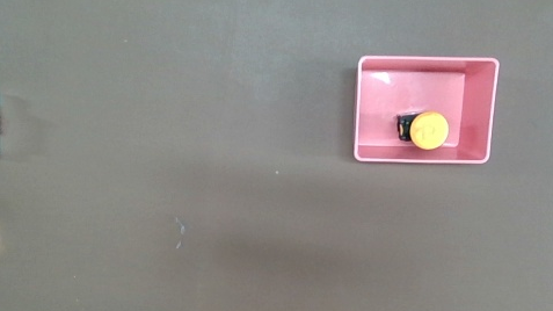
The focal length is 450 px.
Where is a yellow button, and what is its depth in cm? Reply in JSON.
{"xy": [430, 128], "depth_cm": 45.0}
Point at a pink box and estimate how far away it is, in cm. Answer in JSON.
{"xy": [456, 87], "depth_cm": 52.7}
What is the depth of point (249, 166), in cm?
55.4
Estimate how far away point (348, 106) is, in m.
0.54
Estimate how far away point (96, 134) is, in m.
0.55
